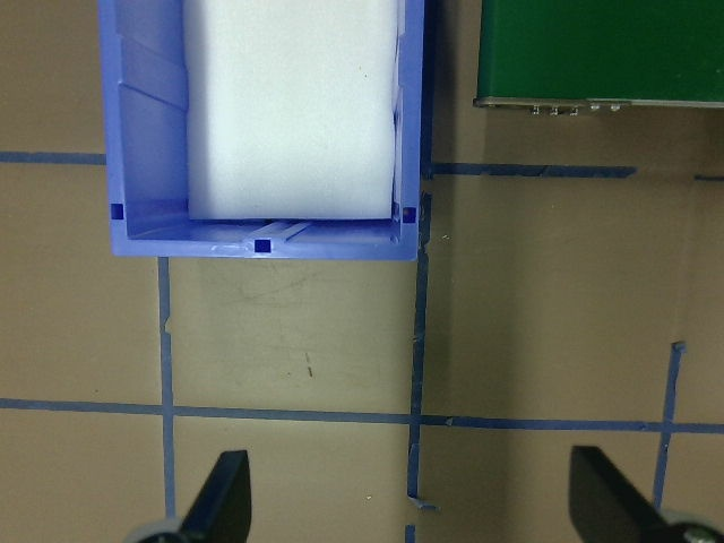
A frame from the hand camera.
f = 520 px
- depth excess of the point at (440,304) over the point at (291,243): 146 millimetres
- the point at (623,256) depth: 470 millimetres
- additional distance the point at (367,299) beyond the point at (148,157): 113 millimetres
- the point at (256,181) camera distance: 438 millimetres
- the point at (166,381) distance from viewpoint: 505 millimetres
